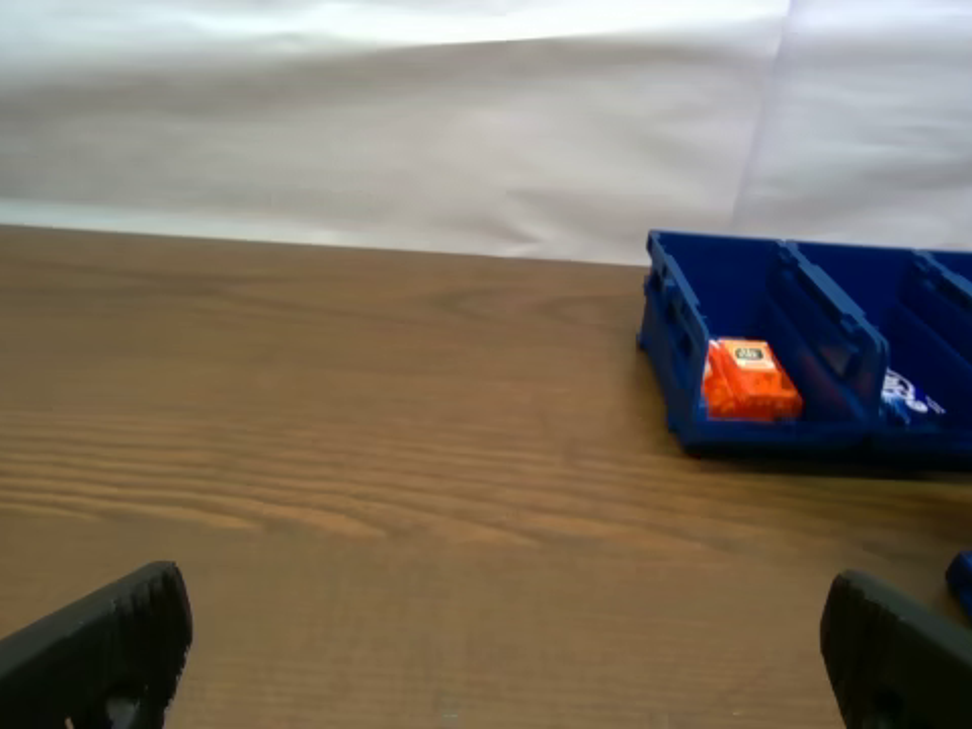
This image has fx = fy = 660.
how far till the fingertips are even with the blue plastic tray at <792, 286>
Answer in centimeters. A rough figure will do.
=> Around 35 centimeters forward.
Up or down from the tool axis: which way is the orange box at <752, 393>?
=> To aim directly at the orange box at <752, 393>, the end effector must shift, in its own frame, down.
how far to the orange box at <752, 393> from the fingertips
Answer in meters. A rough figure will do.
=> Distance is 0.32 meters.
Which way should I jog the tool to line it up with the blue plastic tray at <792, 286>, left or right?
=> Easy: right.
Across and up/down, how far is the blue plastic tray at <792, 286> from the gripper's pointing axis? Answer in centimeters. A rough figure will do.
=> It's 18 centimeters right and 7 centimeters down in the gripper's frame.
